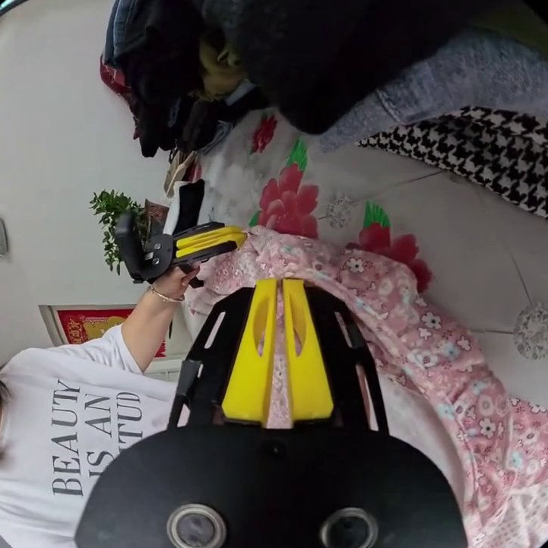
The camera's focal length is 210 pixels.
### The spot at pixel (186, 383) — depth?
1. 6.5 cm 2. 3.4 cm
1.

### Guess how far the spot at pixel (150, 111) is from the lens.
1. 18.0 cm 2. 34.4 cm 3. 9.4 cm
2.

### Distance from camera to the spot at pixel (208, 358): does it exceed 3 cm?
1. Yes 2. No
1.

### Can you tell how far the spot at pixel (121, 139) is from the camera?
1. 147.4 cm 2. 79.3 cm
2.

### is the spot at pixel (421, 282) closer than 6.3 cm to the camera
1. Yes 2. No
2.

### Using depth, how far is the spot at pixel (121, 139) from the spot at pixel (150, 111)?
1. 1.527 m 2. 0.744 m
2.

